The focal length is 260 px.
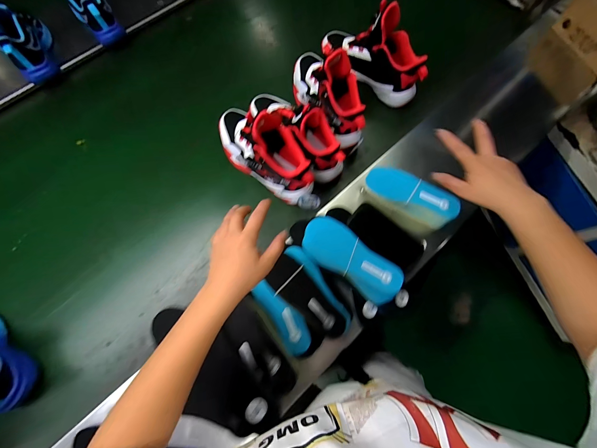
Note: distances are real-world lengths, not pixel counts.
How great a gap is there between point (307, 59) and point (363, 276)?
0.56m

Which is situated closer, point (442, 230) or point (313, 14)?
point (442, 230)

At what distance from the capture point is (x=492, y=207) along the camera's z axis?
1.132 ft

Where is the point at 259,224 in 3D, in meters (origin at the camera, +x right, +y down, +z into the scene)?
(-0.049, 0.001, 0.321)

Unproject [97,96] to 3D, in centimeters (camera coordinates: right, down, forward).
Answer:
(-61.1, -38.7, 77.7)

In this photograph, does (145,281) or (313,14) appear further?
(313,14)

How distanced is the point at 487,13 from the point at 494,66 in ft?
0.51

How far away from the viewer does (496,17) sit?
78.4 centimetres

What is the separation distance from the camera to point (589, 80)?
680 millimetres

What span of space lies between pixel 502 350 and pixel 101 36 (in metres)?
1.74

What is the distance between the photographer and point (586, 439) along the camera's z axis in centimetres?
23.5

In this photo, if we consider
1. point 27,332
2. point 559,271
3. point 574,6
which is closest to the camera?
point 559,271

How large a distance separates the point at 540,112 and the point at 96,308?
48.55 inches

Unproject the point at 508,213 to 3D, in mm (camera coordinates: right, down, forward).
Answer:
(269, -14, 329)

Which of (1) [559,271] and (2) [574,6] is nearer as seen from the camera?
(1) [559,271]

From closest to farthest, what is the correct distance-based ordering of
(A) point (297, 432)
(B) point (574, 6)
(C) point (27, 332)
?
1. (A) point (297, 432)
2. (C) point (27, 332)
3. (B) point (574, 6)

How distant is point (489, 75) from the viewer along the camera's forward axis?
0.87m

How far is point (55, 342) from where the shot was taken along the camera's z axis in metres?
0.52

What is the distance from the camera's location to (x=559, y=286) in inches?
11.49

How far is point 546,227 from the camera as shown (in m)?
0.30

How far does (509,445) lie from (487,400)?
3.822 feet

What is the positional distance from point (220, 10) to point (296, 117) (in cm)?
59.3

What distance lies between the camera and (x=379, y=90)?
0.66 metres
